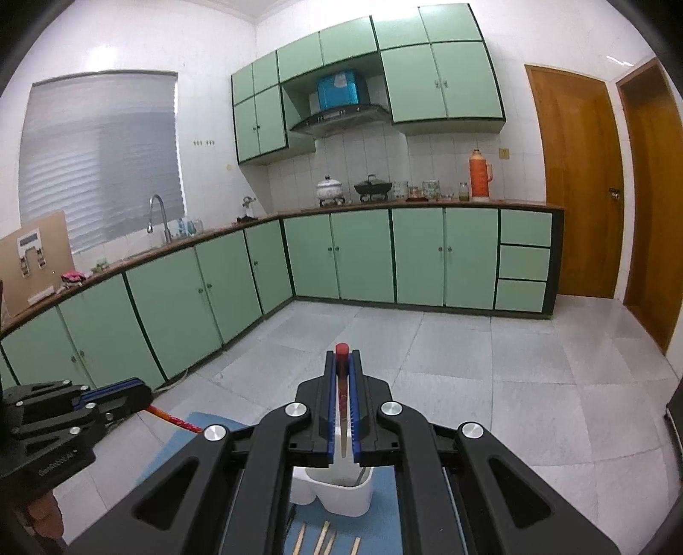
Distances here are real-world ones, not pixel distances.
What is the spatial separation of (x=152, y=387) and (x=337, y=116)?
2199mm

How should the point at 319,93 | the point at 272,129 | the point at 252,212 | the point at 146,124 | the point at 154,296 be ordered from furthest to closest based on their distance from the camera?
the point at 252,212
the point at 272,129
the point at 319,93
the point at 146,124
the point at 154,296

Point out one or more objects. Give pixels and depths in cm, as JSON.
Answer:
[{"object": "holder", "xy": [342, 498], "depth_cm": 22.1}]

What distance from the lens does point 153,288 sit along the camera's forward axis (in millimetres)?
1170

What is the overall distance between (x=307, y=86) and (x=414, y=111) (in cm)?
111.0

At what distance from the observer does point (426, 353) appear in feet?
4.58

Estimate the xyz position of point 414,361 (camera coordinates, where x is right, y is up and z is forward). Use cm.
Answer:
(39.3, -38.0, 134.3)

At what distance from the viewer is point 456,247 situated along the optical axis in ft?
5.17

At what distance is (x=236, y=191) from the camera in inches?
89.17

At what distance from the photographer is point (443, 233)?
5.194 ft

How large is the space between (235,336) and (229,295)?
351mm

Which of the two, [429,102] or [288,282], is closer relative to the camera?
[429,102]

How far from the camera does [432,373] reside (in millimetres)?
1228

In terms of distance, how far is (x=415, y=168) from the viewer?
1.97 m

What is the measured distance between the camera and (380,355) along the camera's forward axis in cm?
145.0

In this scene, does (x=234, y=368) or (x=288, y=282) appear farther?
(x=288, y=282)

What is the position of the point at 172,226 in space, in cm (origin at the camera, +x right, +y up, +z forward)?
(-131.8, 50.8, 169.2)

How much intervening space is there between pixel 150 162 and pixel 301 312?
1758mm
